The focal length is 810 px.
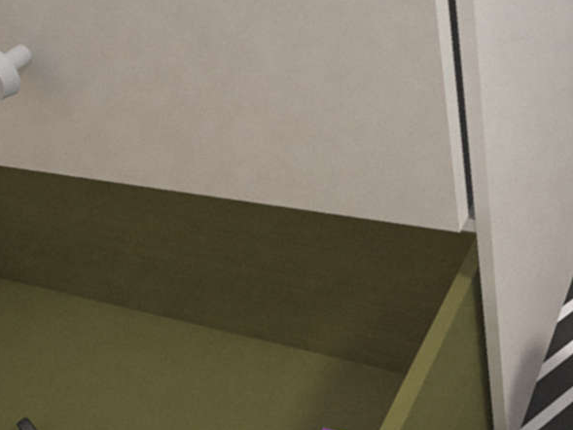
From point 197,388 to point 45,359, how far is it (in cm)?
12.9

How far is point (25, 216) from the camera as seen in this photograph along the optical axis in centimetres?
60.6

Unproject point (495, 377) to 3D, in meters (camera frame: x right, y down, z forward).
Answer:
(0.109, 0.085, 0.414)

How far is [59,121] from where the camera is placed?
17.22 inches

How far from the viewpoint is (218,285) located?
54.4 cm

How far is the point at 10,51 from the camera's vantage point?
1.345 ft

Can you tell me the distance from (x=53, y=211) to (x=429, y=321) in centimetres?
28.5

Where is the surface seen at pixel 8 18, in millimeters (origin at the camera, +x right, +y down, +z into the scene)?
(-139, -98, 407)

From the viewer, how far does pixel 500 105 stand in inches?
13.52

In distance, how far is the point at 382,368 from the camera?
51.4 cm

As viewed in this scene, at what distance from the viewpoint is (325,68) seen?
13.05 inches

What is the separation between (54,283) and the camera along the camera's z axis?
648 millimetres

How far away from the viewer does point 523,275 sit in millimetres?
424

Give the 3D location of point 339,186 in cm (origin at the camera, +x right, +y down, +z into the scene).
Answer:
(2.4, -1.3, 36.8)
